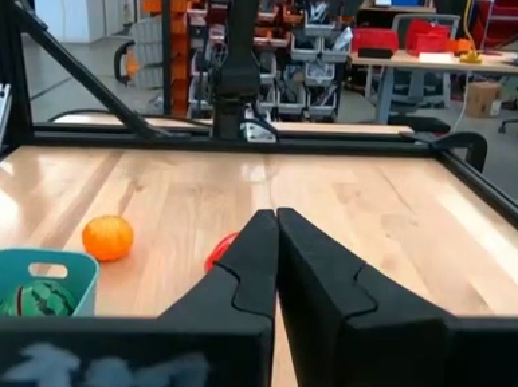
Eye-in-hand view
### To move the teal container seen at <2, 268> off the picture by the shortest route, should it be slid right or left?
left

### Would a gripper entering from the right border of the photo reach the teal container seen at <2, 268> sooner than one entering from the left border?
no

